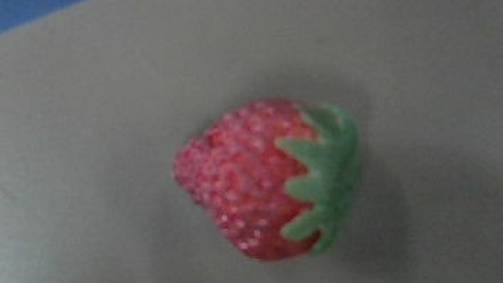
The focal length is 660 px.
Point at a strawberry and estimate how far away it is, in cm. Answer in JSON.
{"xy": [274, 169], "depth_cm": 11.9}
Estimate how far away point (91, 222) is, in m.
0.150
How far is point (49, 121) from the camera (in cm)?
14.7
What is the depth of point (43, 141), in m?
0.148
